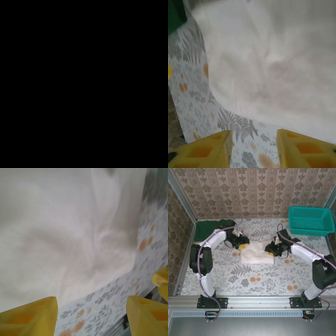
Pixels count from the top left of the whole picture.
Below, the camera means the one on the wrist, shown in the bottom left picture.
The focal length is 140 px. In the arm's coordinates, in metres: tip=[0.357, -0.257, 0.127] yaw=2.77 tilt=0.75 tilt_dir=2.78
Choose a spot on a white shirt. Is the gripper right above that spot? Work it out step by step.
White shirt: at (54, 238)
Where the gripper would land: (31, 253)
Offset right in the picture ~ 0.032 m
Offset up in the picture ~ 0.011 m
Picture right, in the arm's axes = (cos(yaw), sin(yaw)) = (cos(2.77), sin(2.77)) = (-0.932, 0.363)
Picture up, in the arm's axes = (-sin(yaw), cos(yaw)) = (-0.363, -0.932)
Move = offset right * picture right + offset up * picture up = 0.032 * (-0.932, 0.363) + 0.011 * (-0.363, -0.932) = (-0.034, 0.001) m
Target = tip + move = (0.357, -0.257) + (-0.034, 0.001) = (0.323, -0.256) m
Length of the move = sqrt((-0.034)**2 + 0.001**2) = 0.034 m
Lined up (within 0.02 m)? 0.034 >= 0.02, so no
